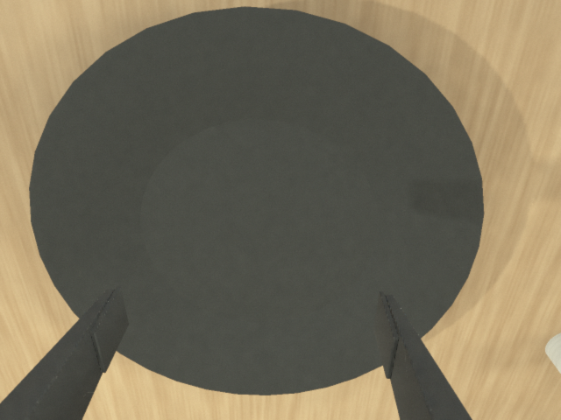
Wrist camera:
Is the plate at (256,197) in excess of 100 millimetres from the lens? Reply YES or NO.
YES.
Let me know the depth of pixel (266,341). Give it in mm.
It's 242 millimetres away.
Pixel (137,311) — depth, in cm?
Looks like 22.6 centimetres.
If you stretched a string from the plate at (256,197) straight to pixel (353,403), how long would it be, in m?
They're about 0.175 metres apart.
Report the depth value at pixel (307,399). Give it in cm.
Its depth is about 28.1 centimetres.
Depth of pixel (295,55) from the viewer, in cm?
Roughly 15.9 centimetres.
